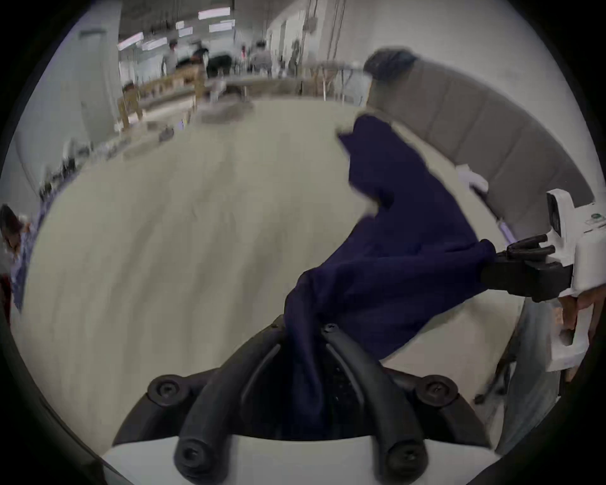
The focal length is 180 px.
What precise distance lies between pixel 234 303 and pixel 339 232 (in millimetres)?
134

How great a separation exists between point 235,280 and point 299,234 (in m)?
0.08

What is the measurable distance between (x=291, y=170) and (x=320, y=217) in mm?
100

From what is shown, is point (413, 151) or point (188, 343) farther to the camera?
point (413, 151)

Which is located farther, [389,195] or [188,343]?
[389,195]

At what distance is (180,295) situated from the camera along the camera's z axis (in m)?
0.14

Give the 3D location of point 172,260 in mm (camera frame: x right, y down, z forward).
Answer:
(-135, 19, 154)

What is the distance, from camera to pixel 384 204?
23.6 centimetres

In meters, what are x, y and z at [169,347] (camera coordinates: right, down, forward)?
(-0.117, 0.092, 0.111)

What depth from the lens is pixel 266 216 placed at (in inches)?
7.97

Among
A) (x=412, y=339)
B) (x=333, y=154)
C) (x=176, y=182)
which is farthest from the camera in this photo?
(x=333, y=154)

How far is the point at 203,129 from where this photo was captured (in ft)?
1.10

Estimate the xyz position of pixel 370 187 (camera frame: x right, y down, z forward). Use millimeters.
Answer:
(103, -85, 252)

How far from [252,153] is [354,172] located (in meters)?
0.17

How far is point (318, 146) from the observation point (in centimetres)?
31.6

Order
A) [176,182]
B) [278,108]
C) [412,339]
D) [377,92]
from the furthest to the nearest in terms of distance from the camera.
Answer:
[377,92]
[278,108]
[176,182]
[412,339]

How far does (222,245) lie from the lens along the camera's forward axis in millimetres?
173

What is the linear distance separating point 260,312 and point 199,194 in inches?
6.83

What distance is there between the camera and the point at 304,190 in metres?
0.23

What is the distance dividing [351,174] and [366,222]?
0.10 metres

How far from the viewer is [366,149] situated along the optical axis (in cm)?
31.8

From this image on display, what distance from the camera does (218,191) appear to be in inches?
8.48
